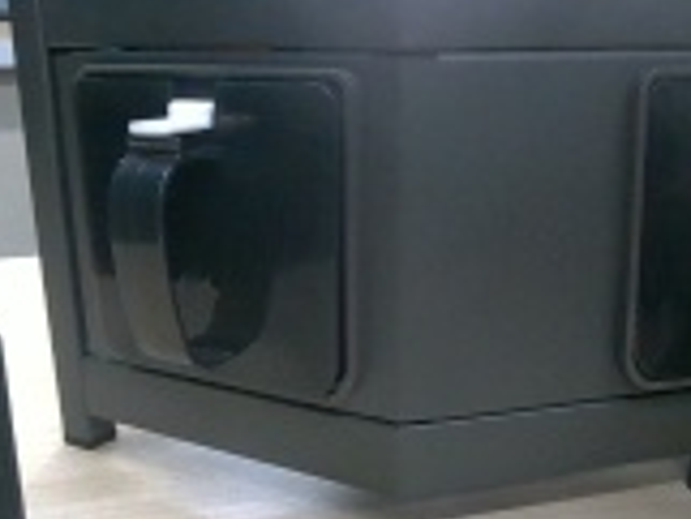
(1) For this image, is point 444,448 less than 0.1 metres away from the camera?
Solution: No.
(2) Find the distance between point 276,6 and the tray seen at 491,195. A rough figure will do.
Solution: 0.06 metres.
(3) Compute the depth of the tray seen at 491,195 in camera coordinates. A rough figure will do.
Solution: 0.22 metres.
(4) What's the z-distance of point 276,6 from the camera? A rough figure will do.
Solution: 0.21 metres.
